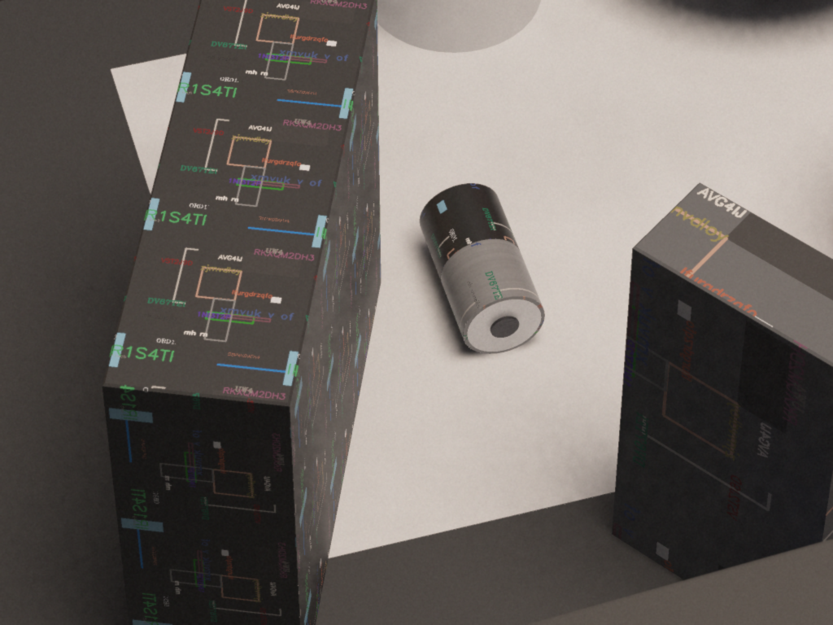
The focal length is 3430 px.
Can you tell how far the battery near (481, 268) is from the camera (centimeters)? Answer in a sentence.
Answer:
I'd estimate 131.4 centimeters.
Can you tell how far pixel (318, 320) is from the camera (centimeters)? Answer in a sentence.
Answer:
I'd estimate 115.6 centimeters.
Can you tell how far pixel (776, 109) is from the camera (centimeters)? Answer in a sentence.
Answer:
I'd estimate 141.3 centimeters.
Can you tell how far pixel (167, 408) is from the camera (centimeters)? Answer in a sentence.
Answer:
I'd estimate 111.3 centimeters.
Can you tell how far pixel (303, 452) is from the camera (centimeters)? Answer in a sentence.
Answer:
I'd estimate 115.4 centimeters.
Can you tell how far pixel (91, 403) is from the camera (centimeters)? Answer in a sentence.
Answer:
I'd estimate 131.4 centimeters.
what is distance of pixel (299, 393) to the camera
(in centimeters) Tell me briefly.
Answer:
About 112.6 centimeters from the camera.
